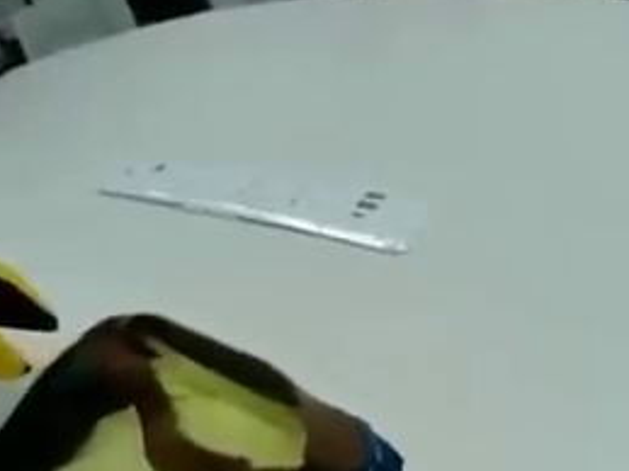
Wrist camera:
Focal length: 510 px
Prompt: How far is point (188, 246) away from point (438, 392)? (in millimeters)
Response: Approx. 187 millimeters

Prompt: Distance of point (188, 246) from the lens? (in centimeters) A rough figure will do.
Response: Approx. 32 centimeters

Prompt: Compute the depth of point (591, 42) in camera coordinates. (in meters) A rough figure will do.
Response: Approx. 0.46 meters

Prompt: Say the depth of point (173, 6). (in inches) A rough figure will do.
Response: Approx. 97 inches

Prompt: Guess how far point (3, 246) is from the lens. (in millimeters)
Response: Approx. 408 millimeters

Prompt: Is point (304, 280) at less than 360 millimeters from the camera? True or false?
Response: True

